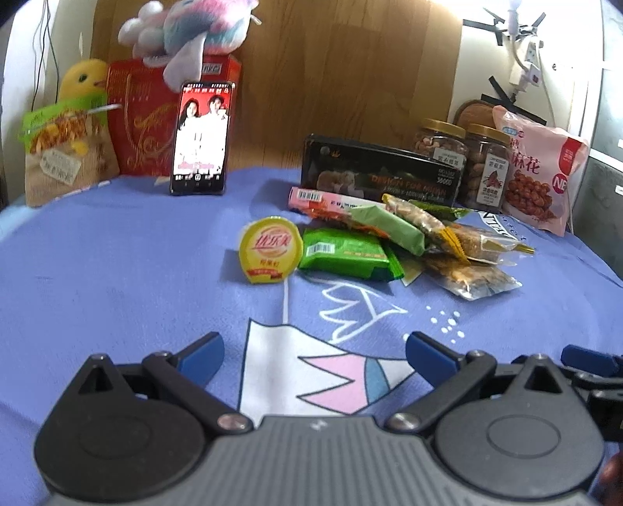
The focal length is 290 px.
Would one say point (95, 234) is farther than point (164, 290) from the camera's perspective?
Yes

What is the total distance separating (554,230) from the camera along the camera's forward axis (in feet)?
1.526

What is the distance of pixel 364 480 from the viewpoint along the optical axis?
0.140 feet

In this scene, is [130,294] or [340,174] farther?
[340,174]

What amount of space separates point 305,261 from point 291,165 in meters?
0.362

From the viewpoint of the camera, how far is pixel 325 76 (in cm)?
43.8

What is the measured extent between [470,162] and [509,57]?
1.032ft

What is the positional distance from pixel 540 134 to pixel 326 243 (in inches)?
21.20

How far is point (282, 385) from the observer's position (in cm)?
13.5

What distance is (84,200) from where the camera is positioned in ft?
0.907

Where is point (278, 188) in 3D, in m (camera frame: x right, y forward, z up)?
(-0.053, 0.384, 0.108)

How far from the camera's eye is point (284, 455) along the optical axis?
49mm

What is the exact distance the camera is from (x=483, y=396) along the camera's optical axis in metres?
0.079

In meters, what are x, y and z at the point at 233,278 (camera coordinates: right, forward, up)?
(-0.060, 0.201, -0.007)

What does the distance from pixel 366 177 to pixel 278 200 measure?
10.9cm

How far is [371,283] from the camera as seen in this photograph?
0.223 meters

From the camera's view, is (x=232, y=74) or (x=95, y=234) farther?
(x=232, y=74)

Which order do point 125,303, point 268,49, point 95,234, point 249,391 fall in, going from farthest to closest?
point 268,49 > point 95,234 > point 125,303 > point 249,391

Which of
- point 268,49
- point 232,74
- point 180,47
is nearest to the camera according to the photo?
point 180,47

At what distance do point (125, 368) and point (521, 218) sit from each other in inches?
25.68

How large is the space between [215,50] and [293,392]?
0.434 metres

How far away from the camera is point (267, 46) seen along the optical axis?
0.398 meters

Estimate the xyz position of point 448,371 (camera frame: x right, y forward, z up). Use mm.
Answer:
(48, 95, -38)
